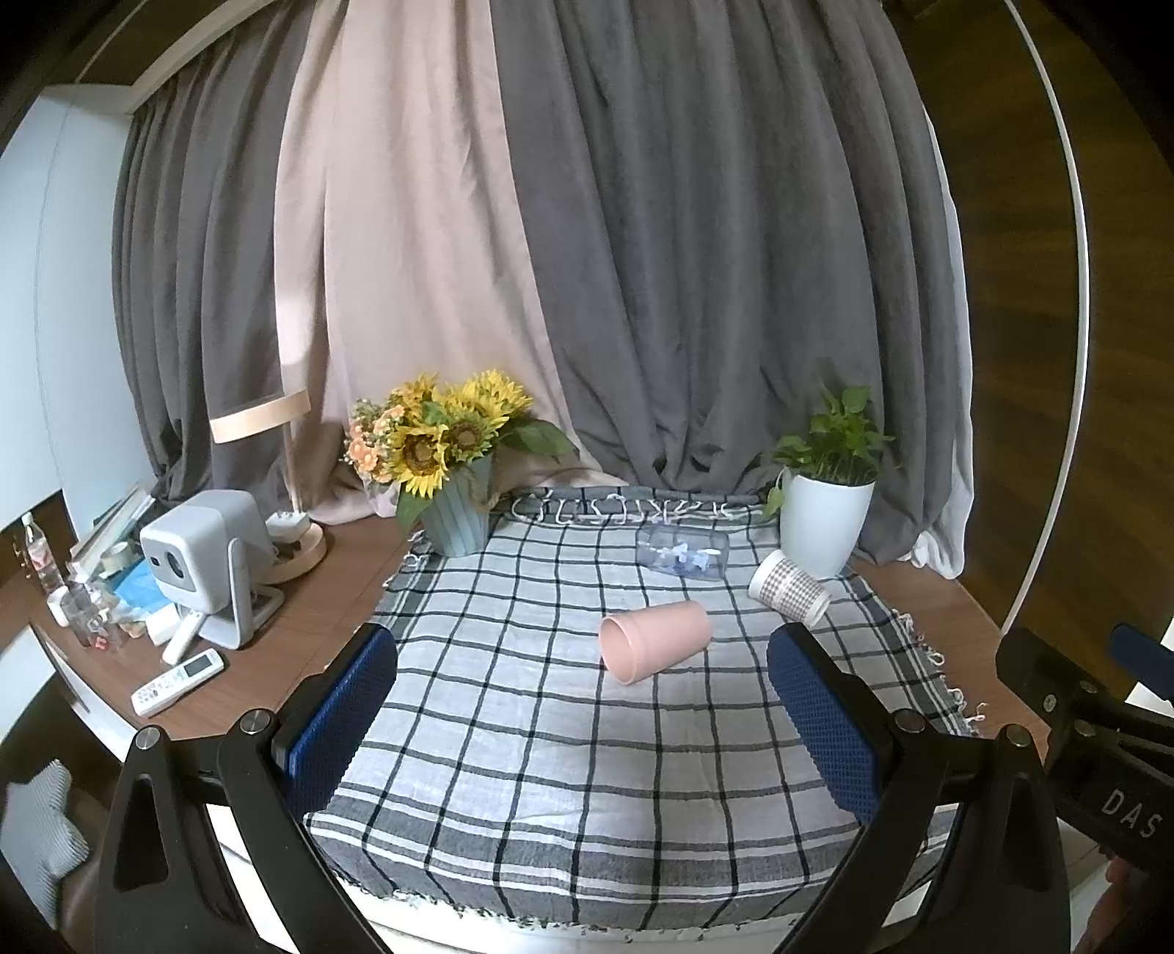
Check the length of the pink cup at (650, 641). 12 centimetres
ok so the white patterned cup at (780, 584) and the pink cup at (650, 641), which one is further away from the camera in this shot the white patterned cup
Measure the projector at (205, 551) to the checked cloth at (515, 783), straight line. 44 centimetres
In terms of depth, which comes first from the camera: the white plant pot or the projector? the projector
